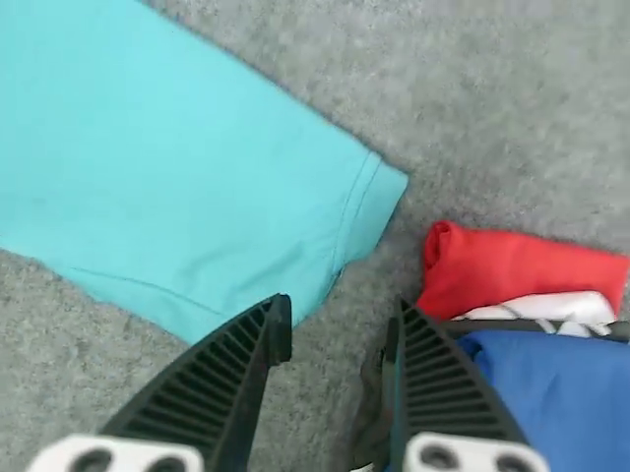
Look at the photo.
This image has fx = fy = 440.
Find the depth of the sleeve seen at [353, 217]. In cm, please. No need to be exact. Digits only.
27
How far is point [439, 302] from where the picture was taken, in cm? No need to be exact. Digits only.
26
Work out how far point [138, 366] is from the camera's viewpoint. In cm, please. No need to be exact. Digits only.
25
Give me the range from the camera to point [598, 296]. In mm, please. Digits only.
276
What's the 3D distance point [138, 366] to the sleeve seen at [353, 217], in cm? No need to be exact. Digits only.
15
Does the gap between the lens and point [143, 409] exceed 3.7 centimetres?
yes
